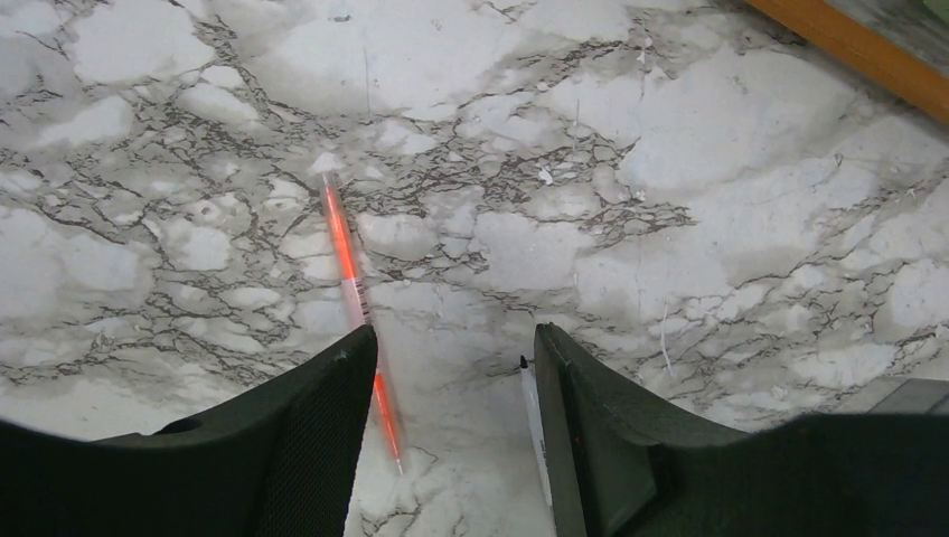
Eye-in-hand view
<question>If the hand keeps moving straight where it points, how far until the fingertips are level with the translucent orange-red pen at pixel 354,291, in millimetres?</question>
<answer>about 67 mm</answer>
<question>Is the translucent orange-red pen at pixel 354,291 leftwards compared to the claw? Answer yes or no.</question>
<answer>yes</answer>
